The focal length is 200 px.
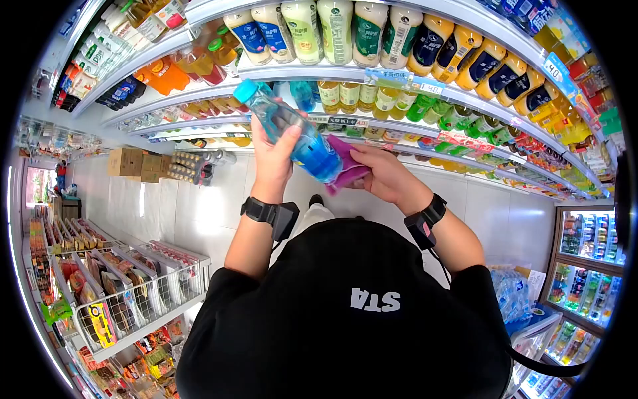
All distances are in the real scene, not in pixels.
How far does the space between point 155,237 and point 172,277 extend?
2.484 ft

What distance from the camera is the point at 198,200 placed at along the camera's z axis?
1497mm

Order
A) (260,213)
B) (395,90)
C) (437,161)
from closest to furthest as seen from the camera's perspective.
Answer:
(260,213) < (395,90) < (437,161)

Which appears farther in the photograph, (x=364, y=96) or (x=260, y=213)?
(x=364, y=96)

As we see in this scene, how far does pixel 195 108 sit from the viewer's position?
654mm

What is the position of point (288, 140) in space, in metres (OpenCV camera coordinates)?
(-0.042, -0.082, 0.264)

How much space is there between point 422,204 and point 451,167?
41.81 inches

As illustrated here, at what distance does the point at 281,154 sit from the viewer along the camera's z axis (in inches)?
11.02

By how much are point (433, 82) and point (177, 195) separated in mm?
1923

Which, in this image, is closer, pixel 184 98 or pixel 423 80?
pixel 423 80

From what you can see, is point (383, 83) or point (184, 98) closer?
point (383, 83)

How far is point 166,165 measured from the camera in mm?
1256

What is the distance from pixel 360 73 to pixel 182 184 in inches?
67.18

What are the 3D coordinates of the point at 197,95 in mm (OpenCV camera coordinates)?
(-434, -377, 559)

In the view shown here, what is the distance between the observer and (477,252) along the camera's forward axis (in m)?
0.292

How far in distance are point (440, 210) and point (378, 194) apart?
118 mm

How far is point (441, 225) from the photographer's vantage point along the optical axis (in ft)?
1.009

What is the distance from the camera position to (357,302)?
188 millimetres

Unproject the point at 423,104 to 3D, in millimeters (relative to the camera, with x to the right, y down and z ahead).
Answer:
(307, -287, 498)

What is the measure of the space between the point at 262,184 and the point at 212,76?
0.420 meters

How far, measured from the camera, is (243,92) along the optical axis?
0.214 m

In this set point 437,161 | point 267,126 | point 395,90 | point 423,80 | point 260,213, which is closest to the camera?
point 267,126

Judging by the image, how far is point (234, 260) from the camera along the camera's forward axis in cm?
34.7
